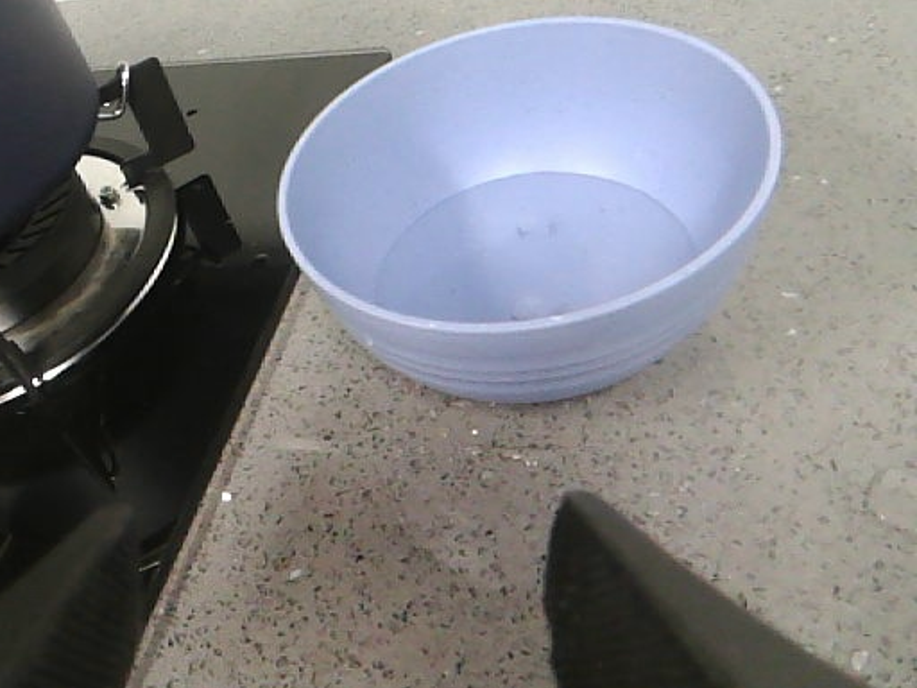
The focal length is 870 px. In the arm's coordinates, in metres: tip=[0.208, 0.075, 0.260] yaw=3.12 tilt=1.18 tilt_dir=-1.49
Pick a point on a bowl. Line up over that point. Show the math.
Bowl: pixel (532, 210)
Where the gripper would land: below the image
Error right in the image: about 0.046 m
Error up in the image: about 0.204 m
Image right, in the arm's axes = (cos(yaw), sin(yaw)) = (cos(3.12), sin(3.12)) = (-1.000, 0.022)
Image up, in the arm's axes = (-sin(yaw), cos(yaw)) = (-0.022, -1.000)
Move = error right * image right + error up * image up = 0.046 * (-1.000, 0.022) + 0.204 * (-0.022, -1.000) = (-0.050, -0.203) m
Target = tip + move = (0.208, 0.075) + (-0.050, -0.203) = (0.158, -0.128) m
Length of the move = sqrt((-0.050)^2 + (-0.203)^2) = 0.209 m
Lined up already (within 0.02 m)? 0.209 >= 0.02, so no
